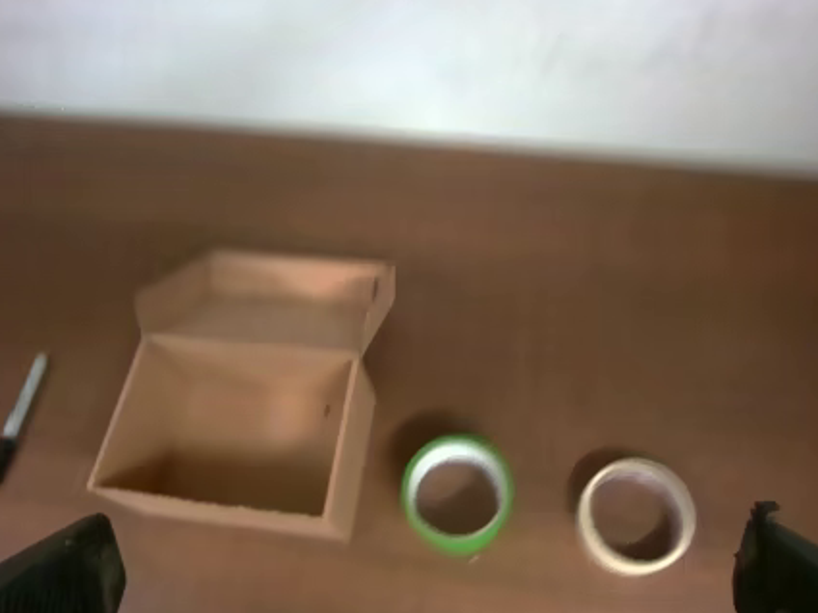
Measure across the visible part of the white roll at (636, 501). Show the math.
Actual span: about 9.5 cm
Opposite edges: (636, 459), (636, 575)
Span in the image = 575 - 459 = 116 px
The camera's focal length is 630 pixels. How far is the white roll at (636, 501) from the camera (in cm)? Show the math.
Distance = focal length * actual span / span in the image = 630 * 9.5 / 116 = 51.6 cm
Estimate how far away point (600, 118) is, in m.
0.68
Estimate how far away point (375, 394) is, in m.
0.60
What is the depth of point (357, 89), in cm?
70.1
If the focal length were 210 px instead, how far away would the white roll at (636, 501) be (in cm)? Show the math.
Distance = focal length * actual span / span in the image = 210 * 9.5 / 116 = 17.2 cm
